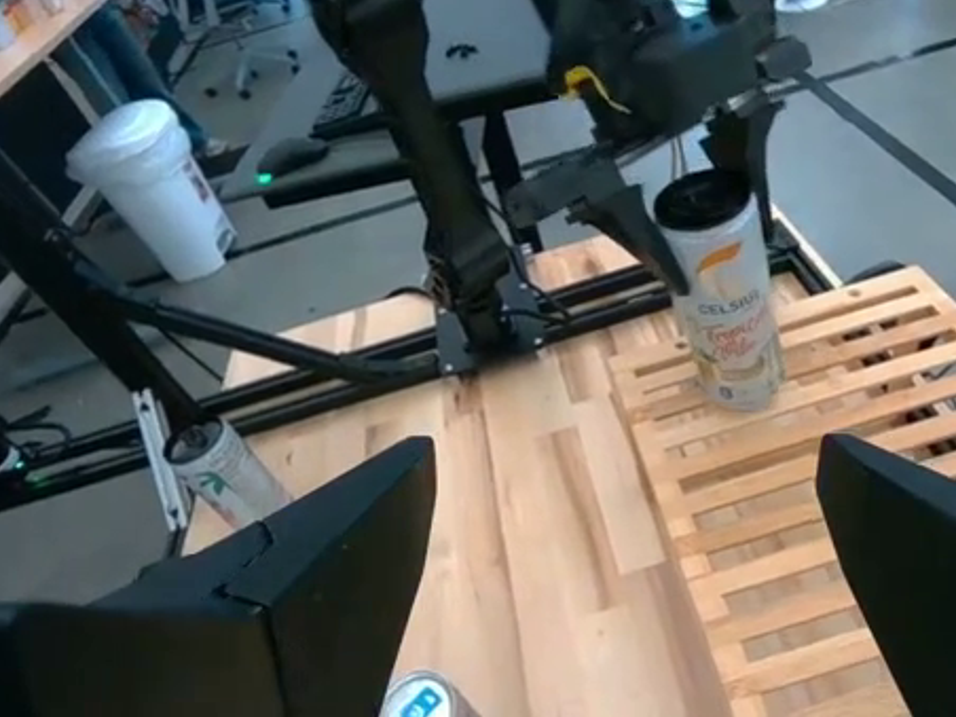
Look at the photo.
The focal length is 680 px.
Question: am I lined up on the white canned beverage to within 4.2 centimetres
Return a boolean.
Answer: False

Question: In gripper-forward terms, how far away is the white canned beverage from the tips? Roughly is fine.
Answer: 28 centimetres or so.

